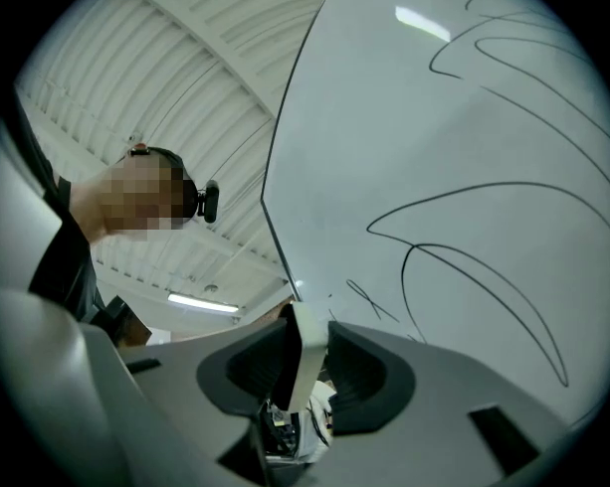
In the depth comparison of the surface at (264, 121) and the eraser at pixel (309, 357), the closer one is the eraser at pixel (309, 357).
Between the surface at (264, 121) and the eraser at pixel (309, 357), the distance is 176.6cm.
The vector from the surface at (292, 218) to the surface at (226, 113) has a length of 153.9cm.
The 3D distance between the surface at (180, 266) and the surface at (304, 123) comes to 262.6cm.
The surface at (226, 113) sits 103.7cm from the camera.
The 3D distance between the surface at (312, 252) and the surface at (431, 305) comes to 16.8cm.
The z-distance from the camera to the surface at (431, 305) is 8.6cm.
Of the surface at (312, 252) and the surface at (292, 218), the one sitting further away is the surface at (292, 218).
